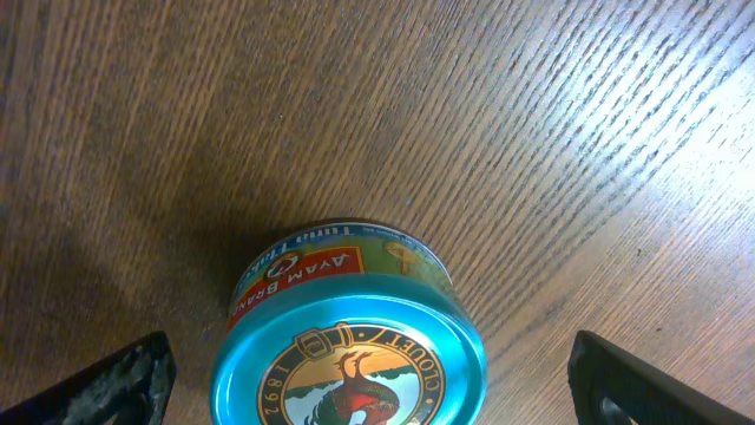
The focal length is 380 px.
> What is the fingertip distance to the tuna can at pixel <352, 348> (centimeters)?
Estimated at 0.5 cm.
